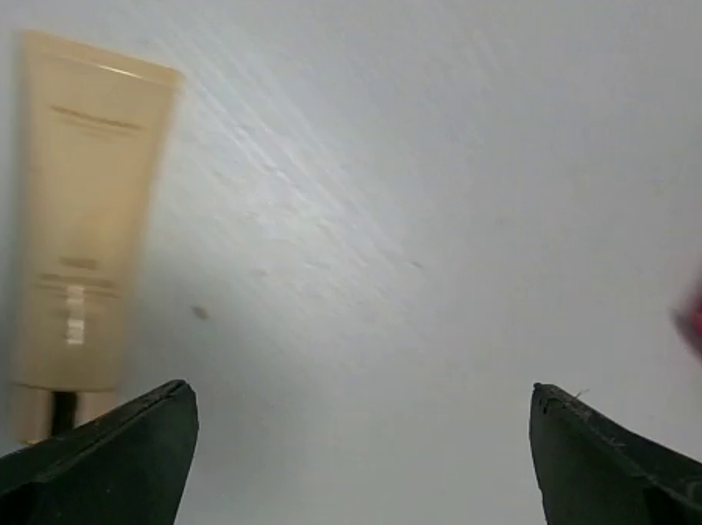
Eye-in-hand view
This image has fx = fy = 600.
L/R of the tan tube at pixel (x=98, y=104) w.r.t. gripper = left
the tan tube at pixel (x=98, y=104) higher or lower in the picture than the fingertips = higher
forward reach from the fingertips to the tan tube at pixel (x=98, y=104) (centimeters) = 11.6
